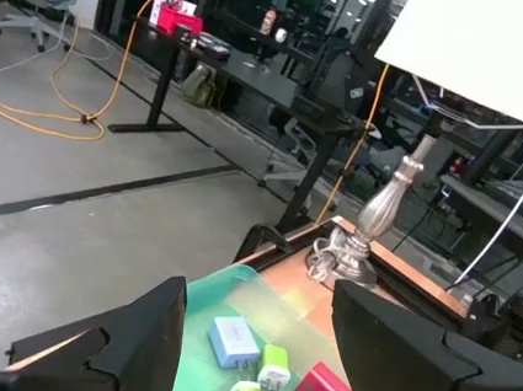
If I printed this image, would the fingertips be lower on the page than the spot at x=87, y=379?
No.
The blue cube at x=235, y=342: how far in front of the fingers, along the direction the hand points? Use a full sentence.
The forward offset of the blue cube at x=235, y=342 from the gripper's fingertips along the tool axis is 30.3 centimeters.
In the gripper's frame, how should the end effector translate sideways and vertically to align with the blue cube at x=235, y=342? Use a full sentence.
In the tool frame, pointing the fingers straight at the blue cube at x=235, y=342 calls for a shift of 0.7 centimeters right and 23.8 centimeters down.
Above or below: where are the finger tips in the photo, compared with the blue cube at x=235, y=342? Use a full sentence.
The finger tips appear above the blue cube at x=235, y=342 in the photo.
